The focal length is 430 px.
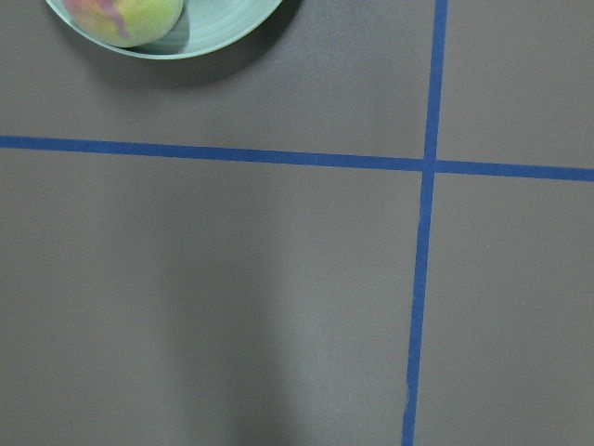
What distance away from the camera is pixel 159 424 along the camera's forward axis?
0.37m

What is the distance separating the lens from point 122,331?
366mm

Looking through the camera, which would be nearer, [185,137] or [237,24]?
[237,24]

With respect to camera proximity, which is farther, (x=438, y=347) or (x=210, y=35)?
(x=438, y=347)

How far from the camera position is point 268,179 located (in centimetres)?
35.7

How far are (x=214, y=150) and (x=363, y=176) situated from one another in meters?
0.12

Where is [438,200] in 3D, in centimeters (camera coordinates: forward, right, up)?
(35.6, 11.7, 1.8)

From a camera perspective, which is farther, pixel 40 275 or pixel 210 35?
pixel 40 275

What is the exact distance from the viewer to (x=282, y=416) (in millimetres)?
368

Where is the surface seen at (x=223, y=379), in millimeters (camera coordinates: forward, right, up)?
(367, -63, -135)

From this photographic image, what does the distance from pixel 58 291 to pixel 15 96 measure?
0.17 m

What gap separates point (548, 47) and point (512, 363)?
26.4 cm

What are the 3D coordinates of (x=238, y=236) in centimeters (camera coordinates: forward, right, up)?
(36.0, -4.9, -1.3)

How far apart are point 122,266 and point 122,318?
45 millimetres

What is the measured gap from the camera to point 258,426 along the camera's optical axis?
36.9 centimetres

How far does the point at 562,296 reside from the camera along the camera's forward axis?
1.177 ft

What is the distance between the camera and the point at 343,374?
36.5cm

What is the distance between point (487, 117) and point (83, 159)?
0.34 meters

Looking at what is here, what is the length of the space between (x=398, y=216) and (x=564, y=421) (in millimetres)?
228

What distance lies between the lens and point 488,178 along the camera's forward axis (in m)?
0.35

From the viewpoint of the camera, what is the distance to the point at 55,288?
0.36 m
